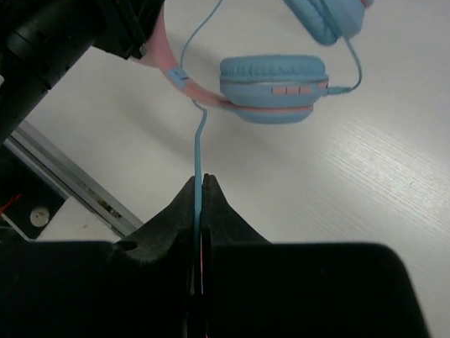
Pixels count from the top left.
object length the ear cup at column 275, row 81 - 86 millimeters
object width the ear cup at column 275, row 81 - 40 millimeters
